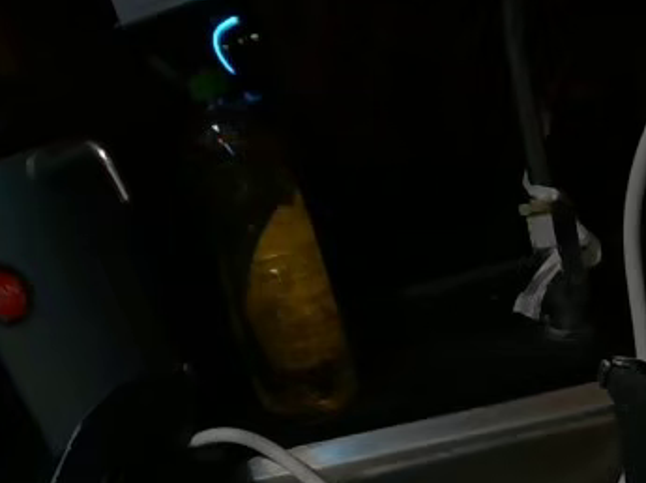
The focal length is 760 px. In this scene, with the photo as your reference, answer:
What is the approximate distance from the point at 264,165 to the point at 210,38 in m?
0.121

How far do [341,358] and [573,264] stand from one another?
0.186 meters

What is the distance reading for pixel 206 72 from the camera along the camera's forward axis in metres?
0.525

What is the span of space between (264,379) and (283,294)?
0.076 meters

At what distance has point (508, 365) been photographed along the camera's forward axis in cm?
56.0

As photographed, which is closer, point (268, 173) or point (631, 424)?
point (631, 424)

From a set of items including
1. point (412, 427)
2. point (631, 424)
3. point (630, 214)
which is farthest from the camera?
point (412, 427)

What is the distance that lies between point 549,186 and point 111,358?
1.079 ft

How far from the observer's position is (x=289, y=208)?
54.6cm

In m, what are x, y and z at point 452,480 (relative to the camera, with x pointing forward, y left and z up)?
(0.524, -0.091, -0.168)

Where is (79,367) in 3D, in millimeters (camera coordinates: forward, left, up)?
(520, 168, -87)

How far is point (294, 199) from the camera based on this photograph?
546 millimetres

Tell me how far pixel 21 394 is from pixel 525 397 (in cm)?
36.3

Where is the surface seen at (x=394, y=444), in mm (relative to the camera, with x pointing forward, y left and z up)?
(539, -51, -146)

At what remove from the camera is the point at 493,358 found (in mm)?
575

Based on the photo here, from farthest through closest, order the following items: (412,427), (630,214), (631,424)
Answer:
1. (412,427)
2. (630,214)
3. (631,424)

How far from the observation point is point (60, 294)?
0.508 metres

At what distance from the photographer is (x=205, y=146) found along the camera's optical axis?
1.768ft

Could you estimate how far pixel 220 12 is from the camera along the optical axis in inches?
22.70

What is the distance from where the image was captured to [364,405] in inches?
22.51

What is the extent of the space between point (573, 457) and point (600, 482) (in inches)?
1.02
